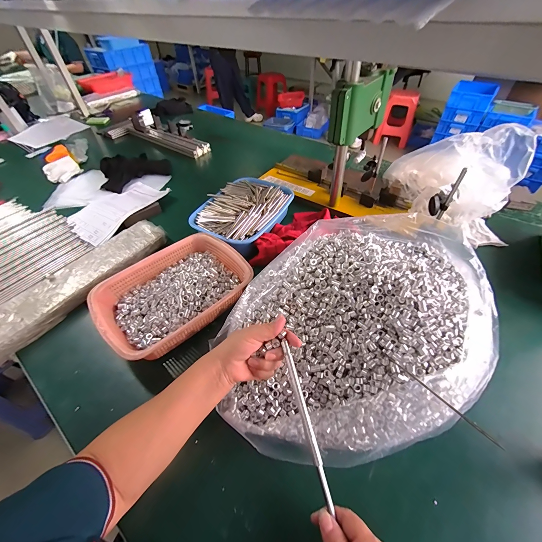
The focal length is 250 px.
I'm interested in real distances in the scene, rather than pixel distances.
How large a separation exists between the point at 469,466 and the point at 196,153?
3.842 feet

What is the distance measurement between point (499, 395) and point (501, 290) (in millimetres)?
256

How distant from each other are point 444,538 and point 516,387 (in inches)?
10.90

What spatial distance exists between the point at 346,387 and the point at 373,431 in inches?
2.51

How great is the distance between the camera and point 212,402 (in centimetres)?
36.8

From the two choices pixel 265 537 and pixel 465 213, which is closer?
pixel 265 537

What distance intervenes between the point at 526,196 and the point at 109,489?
44.73 inches

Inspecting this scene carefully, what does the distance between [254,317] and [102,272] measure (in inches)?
15.27

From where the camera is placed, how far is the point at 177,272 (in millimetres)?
569

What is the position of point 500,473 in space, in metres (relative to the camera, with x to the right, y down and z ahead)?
(0.319, 0.281, 0.354)

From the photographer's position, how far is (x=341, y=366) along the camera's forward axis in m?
0.425

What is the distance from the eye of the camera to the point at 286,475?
0.363 m

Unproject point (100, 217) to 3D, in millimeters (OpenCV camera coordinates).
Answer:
(-516, -161, 773)

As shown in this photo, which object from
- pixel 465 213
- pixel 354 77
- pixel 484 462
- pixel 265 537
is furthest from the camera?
pixel 465 213

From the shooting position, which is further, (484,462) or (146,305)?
(146,305)

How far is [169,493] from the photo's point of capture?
35.4 cm

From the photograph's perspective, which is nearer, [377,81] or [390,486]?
[390,486]

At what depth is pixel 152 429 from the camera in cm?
34.2

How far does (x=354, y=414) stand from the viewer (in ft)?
1.216

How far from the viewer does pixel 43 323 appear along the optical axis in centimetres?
51.7

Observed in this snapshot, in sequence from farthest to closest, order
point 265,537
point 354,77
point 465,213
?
point 465,213 → point 354,77 → point 265,537

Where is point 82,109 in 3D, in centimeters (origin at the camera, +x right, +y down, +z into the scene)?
(-101.5, -87.2, 137.6)

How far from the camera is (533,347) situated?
490 millimetres
